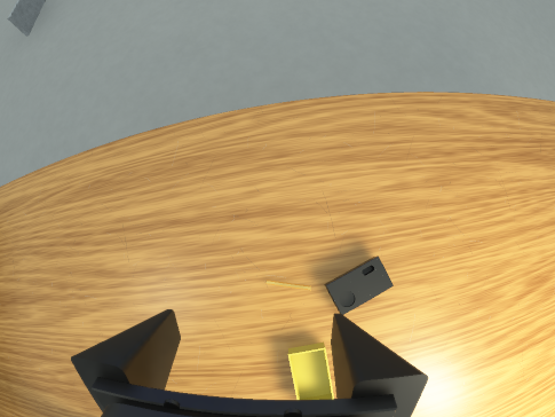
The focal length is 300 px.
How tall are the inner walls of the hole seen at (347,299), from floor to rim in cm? 0.6 cm
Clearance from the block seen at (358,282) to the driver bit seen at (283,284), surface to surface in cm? 1.8 cm
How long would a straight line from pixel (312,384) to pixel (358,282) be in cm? 15.7 cm
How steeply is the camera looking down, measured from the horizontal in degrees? 78 deg
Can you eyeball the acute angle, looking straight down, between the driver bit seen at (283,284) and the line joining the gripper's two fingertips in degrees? 8 deg
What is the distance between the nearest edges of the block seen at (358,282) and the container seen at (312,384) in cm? 4.6 cm
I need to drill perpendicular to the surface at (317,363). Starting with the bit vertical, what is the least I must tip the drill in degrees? 0 deg
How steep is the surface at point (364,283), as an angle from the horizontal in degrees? 0 deg
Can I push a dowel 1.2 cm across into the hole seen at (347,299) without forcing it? Yes
